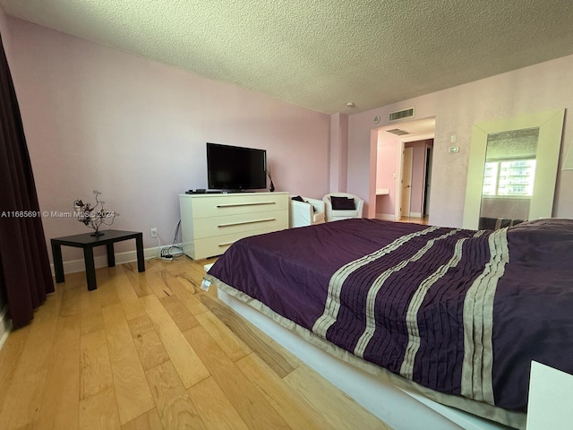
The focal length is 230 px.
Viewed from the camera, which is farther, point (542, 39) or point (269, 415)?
point (542, 39)

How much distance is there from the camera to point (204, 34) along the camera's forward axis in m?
2.18

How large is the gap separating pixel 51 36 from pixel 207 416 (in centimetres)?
332

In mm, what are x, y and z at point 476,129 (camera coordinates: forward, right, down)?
(3180, 2654, -1193)

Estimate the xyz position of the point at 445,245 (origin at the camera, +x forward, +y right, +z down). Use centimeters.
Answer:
(127, 89, 17)

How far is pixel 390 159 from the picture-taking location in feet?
18.9

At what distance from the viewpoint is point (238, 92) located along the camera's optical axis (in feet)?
11.0

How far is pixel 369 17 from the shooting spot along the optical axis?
1.98 m

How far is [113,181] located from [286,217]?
2149mm

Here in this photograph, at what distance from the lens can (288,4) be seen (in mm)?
1842

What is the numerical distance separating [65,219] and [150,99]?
1.56 meters

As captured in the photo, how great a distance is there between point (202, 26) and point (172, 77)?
0.94 meters

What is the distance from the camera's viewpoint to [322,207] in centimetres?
394

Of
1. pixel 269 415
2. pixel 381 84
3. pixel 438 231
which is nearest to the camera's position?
pixel 269 415

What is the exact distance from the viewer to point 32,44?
2.04 m

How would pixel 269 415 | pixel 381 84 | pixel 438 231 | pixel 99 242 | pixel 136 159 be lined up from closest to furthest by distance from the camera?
pixel 269 415, pixel 438 231, pixel 99 242, pixel 136 159, pixel 381 84

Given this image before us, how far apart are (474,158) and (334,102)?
2278 mm

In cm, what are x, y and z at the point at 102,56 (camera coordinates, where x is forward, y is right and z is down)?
(237, -191, -164)

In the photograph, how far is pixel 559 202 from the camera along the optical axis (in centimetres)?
271

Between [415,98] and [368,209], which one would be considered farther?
[368,209]

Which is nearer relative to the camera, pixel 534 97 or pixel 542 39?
pixel 542 39

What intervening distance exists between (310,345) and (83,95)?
306 cm

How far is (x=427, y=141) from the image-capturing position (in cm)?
635
